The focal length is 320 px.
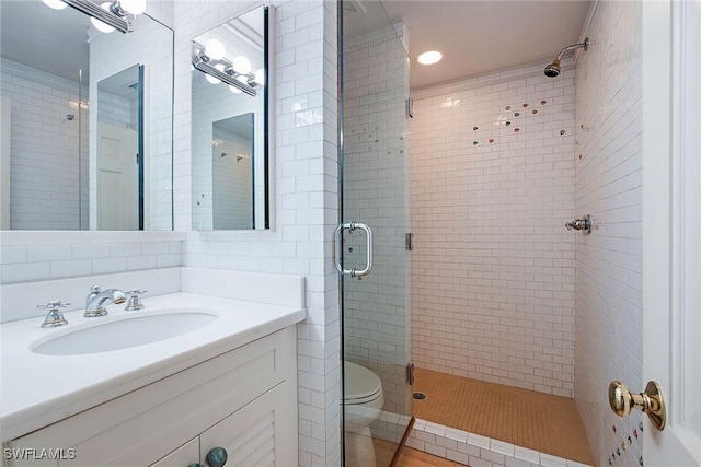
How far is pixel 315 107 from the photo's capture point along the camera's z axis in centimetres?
118

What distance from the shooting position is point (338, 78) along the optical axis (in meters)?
1.24

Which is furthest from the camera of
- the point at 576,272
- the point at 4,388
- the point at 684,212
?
the point at 576,272

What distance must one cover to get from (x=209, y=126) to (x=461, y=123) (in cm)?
199

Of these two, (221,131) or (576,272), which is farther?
(576,272)

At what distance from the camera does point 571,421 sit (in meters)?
1.98

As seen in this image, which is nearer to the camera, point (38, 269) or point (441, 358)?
point (38, 269)

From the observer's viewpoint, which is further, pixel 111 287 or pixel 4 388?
pixel 111 287

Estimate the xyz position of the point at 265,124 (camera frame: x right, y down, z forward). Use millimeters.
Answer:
(-337, -434, 1251)

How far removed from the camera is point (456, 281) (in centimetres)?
265

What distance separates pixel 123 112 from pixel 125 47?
11.7 inches

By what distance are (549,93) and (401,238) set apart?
1623 millimetres

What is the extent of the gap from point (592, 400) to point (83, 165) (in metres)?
2.69

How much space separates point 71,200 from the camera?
1.22 m

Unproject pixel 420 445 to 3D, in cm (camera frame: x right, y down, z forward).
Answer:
(39, 121, 179)

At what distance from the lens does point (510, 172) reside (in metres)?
2.44

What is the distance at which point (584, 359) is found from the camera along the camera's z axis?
6.31 ft

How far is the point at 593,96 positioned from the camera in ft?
5.64

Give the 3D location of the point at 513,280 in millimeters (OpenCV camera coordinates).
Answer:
(1263, 366, 2449)

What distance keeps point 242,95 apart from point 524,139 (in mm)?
2076

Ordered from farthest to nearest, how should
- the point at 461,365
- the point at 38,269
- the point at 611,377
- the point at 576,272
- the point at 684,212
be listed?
the point at 461,365 > the point at 576,272 > the point at 611,377 > the point at 38,269 > the point at 684,212

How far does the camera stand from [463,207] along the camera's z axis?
260 centimetres

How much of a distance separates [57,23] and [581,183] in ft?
9.10
